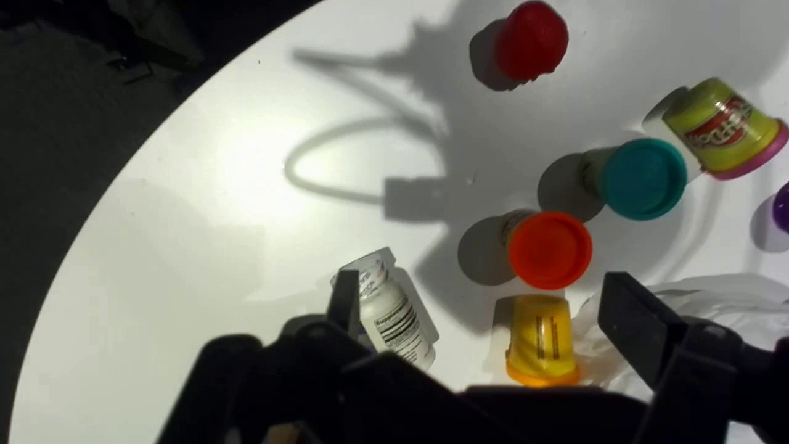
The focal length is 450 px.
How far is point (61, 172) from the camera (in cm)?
106.5
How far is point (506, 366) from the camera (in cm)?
33.3
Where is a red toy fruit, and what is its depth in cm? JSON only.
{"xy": [532, 39], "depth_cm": 26.5}
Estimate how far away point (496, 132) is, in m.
0.32
